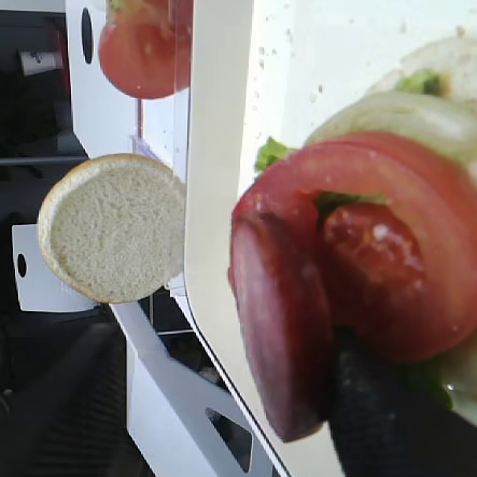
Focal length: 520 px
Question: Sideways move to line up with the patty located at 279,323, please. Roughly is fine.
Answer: 1 cm right

